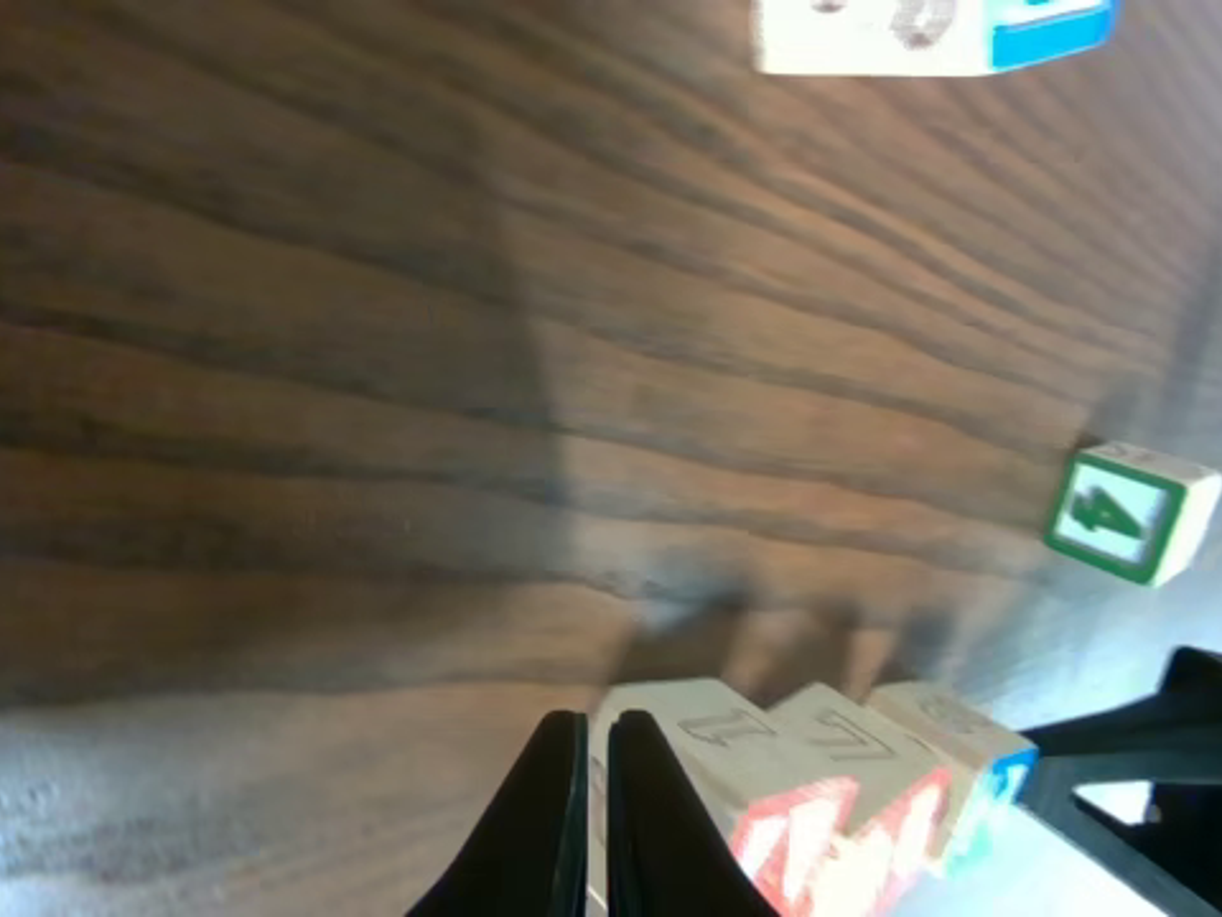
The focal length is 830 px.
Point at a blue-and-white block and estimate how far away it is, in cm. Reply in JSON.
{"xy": [1034, 39], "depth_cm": 9.2}
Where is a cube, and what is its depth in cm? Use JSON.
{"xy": [775, 798], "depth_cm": 11.3}
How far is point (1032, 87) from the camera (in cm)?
15.3
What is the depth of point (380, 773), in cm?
10.6
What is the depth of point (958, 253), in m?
0.155
